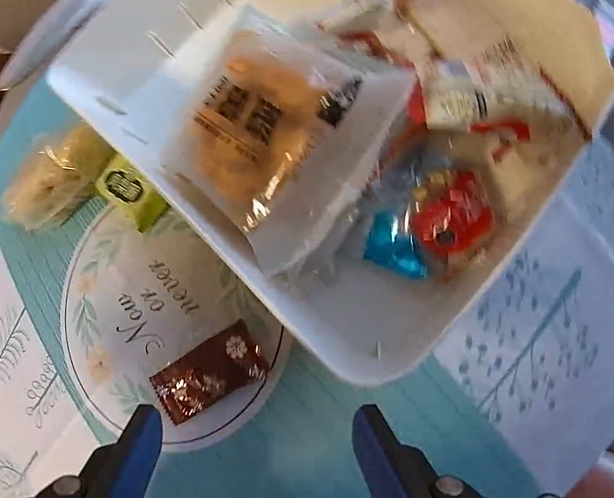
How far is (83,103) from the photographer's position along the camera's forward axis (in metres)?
0.23

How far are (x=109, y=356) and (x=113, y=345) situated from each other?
10 mm

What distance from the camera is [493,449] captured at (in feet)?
0.60

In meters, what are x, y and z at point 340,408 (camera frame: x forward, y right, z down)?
(0.211, 0.022, 0.094)

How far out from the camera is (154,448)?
9.6 centimetres

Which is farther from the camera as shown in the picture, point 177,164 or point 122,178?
point 122,178

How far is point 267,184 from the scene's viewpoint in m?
0.16

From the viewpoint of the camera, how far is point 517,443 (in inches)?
7.14

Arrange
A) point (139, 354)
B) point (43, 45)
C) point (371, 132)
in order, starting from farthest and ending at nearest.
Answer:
point (43, 45) → point (139, 354) → point (371, 132)

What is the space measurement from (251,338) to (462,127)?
174 mm

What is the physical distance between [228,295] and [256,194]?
10.2 cm

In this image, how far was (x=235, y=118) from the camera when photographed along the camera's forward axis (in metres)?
0.16

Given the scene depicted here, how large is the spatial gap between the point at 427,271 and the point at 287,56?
13.3 cm

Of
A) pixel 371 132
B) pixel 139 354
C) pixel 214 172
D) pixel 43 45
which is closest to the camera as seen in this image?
pixel 371 132

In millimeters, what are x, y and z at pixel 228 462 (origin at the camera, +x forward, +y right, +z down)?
(216, -50, 141)

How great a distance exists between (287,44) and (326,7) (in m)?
0.16

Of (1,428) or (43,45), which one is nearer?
(1,428)

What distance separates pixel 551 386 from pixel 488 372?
0.152 ft

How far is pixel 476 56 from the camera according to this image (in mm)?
182

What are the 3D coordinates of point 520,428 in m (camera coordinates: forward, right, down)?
(0.184, 0.135, 0.101)

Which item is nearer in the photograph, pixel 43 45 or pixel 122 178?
pixel 122 178

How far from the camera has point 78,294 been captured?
27.4cm

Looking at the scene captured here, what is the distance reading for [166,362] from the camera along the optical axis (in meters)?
0.24
